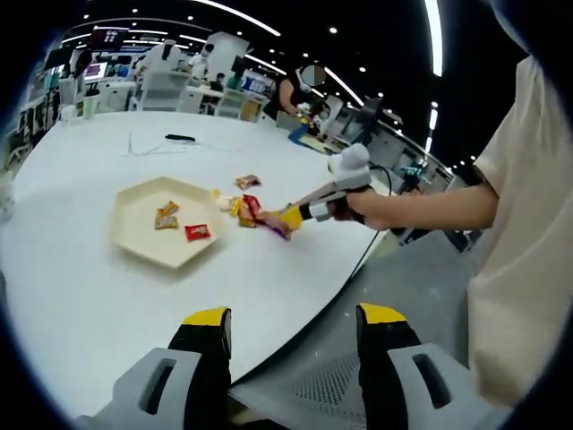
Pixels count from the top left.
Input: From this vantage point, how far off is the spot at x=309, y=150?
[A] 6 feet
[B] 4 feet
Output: [B] 4 feet
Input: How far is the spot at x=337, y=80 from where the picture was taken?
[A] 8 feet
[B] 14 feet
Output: [B] 14 feet
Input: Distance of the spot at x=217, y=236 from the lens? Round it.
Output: 1 foot
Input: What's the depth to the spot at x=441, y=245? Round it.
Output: 1 foot
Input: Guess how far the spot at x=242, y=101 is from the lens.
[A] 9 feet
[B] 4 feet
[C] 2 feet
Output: [A] 9 feet
